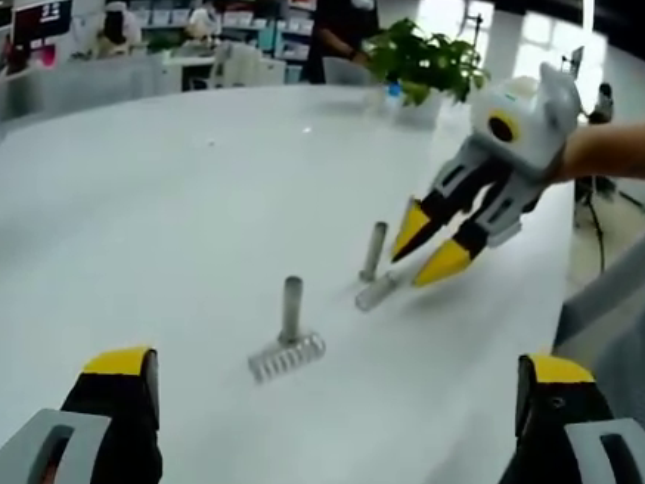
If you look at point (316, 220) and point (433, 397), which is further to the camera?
point (316, 220)

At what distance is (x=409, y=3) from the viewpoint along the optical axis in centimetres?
405.6

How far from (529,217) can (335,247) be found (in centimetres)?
34.8

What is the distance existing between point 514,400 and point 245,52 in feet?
9.584

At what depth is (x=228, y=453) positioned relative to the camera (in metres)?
0.143

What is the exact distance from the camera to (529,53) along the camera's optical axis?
10.471ft

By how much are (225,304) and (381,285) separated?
13.7 centimetres

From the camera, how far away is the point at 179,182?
396 millimetres

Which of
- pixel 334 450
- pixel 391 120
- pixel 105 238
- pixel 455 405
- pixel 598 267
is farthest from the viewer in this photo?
pixel 598 267

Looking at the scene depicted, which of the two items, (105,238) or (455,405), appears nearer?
(455,405)

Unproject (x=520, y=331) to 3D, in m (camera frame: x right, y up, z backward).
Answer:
(0.177, -0.086, -0.236)

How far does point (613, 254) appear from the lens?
1.808 meters

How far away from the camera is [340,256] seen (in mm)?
307

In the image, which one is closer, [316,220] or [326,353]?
[326,353]

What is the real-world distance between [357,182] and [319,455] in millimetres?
380

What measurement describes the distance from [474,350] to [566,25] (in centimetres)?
509.9

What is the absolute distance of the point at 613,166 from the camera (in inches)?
8.16

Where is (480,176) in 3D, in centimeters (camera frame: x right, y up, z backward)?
(13.4, 5.4, -23.8)

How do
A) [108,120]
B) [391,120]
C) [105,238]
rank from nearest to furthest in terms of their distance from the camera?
1. [105,238]
2. [108,120]
3. [391,120]

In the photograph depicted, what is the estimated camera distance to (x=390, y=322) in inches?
9.53

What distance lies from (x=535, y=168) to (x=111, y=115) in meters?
0.948

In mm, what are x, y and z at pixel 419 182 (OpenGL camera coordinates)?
(159, 97, -488)

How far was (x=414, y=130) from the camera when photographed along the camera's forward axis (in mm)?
802
